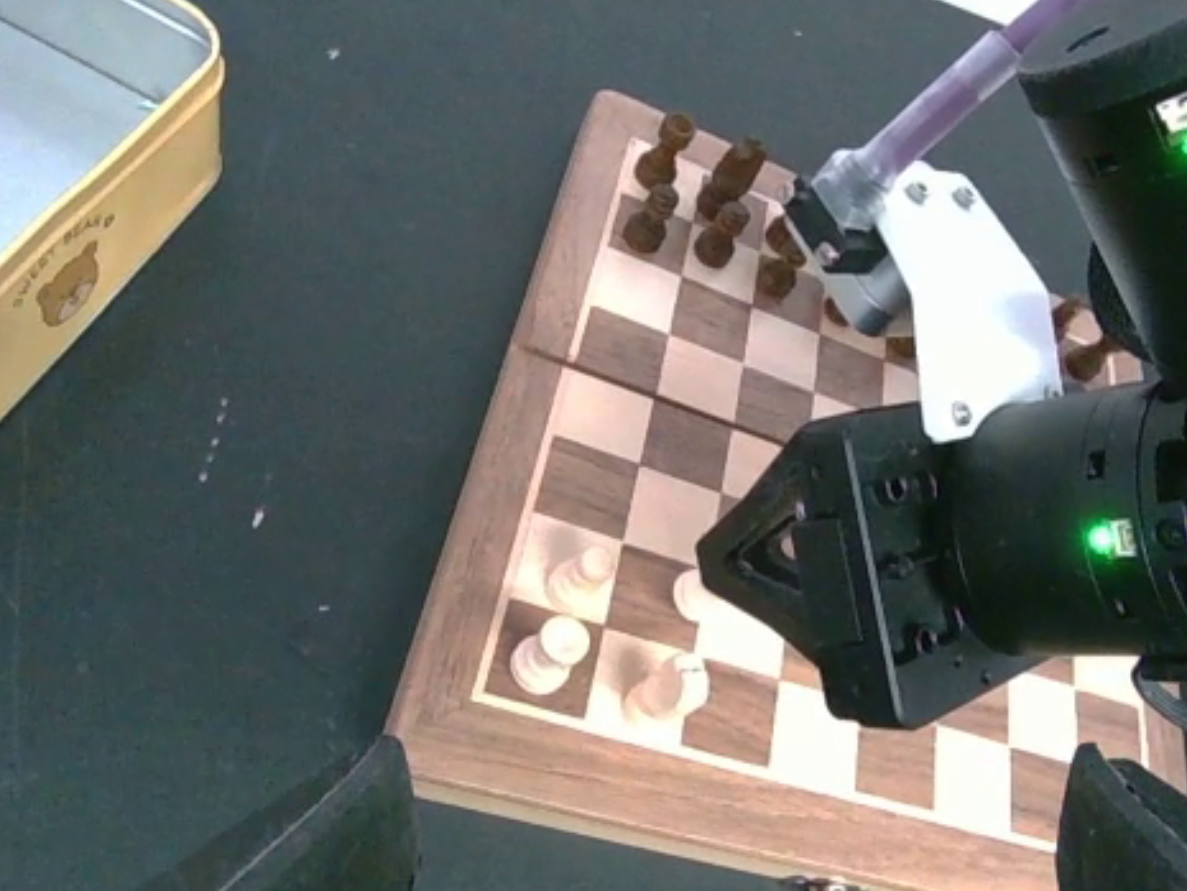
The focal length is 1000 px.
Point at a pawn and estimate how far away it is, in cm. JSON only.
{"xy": [644, 228], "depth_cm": 38.1}
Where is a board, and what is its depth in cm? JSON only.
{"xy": [657, 381], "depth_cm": 36.0}
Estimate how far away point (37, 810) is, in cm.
25.0
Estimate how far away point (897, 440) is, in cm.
21.0
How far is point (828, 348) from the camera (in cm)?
40.3
